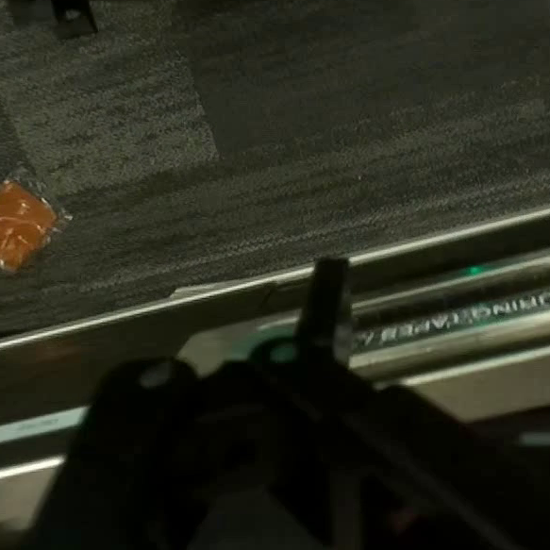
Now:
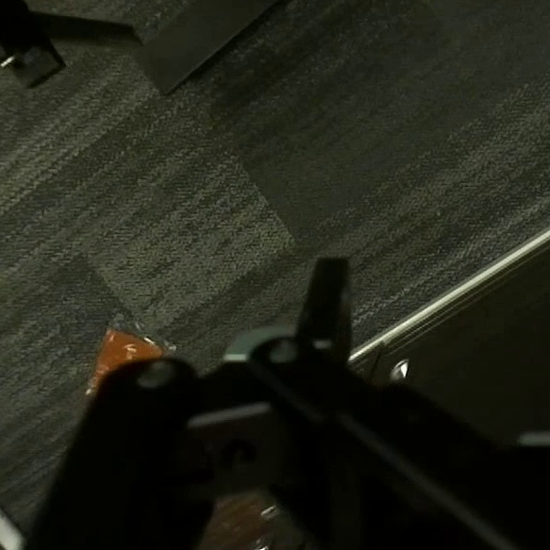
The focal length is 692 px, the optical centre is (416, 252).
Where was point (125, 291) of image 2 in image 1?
[34, 147]
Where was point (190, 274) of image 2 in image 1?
[106, 153]
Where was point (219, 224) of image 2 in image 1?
[150, 116]
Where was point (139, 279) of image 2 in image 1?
[52, 142]
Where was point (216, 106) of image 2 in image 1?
[181, 5]
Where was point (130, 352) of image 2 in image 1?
[23, 207]
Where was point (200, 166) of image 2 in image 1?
[147, 56]
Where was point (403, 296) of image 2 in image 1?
[303, 239]
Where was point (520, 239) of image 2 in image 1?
[423, 222]
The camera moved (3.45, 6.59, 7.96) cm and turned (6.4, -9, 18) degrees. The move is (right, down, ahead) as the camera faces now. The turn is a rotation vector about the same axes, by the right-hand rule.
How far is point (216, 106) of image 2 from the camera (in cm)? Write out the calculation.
Same point in image 1: (181, 5)
Lens distortion: small
With the camera's turn undone = (181, 5) rotated by (-6.4, 9, -18) degrees = (252, 159)
Shift in y = 159 − 106 = 53 px
Pixels from centre = 159 − 252 = -93 px
Depth = (focal length × move down − pixels from centre × move ahead) / shift = (692 × 6.59 − (-93) × 7.96) / 53 = (4560.28 − (-740.28)) / 53 = 5300.56 / 53 = 100.0 cm
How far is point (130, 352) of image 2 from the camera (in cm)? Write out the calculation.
Same point in image 1: (23, 207)
Lens distortion: small
With the camera's turn undone = (23, 207) rotated by (-6.4, 9, -18) degrees = (169, 383)
Shift in x = 169 − 130 = 39 px
Pixels from centre = 169 − 416 = -247 px
Depth = (focal length × move right − pixels from centre × move ahead) / shift = (692 × 3.45 − (-247) × 7.96) / 39 = (2387.4 − (-1966.12)) / 39 = 4353.52 / 39 = 111.6 cm
